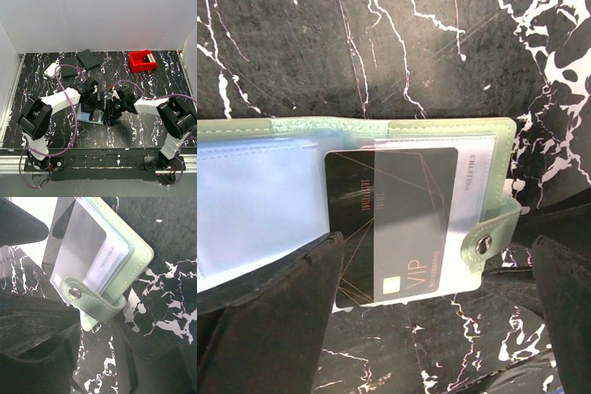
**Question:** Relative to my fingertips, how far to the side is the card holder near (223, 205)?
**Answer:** Left: 78 mm

